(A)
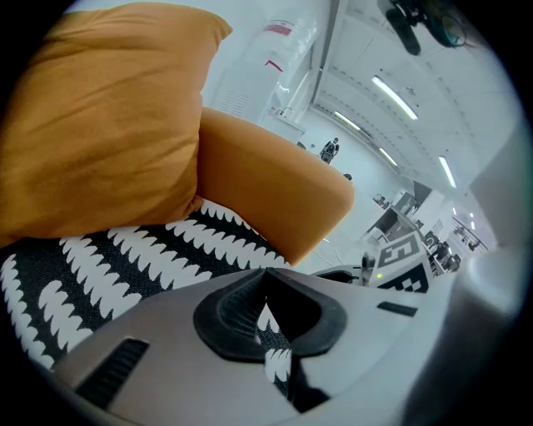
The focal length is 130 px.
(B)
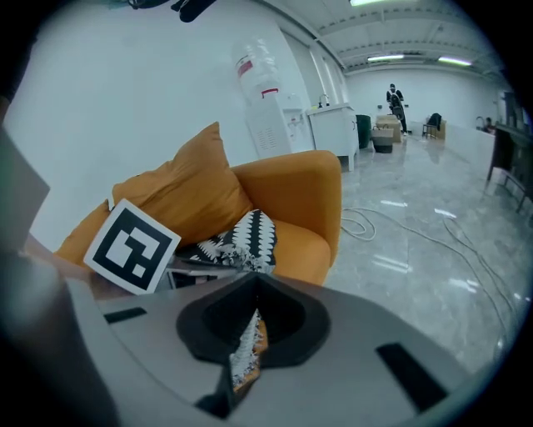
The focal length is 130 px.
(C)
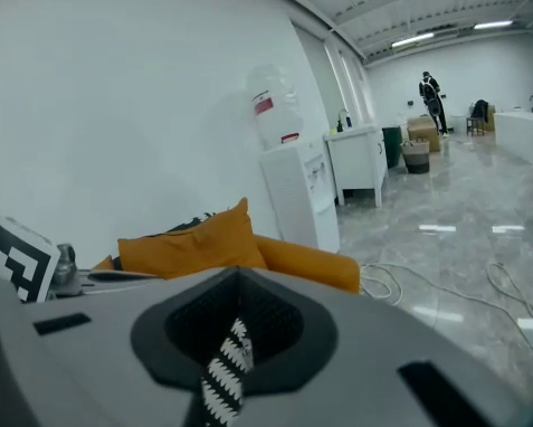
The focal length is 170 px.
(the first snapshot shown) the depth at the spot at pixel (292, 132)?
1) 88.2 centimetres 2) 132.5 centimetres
2
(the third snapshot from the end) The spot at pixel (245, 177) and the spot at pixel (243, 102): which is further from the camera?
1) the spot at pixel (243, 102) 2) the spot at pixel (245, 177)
1
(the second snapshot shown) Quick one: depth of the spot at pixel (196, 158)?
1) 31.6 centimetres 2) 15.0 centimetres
1
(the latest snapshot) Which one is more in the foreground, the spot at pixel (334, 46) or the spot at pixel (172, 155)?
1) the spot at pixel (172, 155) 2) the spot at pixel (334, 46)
1
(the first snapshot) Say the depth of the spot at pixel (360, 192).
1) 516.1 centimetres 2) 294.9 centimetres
2
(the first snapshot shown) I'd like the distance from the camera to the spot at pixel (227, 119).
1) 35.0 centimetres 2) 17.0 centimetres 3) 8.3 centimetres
2
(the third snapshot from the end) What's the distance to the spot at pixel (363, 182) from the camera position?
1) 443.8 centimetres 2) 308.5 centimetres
1
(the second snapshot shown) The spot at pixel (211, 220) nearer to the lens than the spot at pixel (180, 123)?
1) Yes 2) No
1
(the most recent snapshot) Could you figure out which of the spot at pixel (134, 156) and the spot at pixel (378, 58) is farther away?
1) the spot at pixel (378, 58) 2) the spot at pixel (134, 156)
1
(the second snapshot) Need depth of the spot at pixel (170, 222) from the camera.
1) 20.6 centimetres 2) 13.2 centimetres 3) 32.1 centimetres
3
